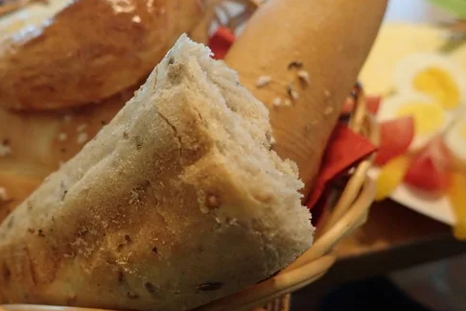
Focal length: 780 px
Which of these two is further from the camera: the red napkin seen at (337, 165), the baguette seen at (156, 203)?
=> The red napkin, it's more distant.
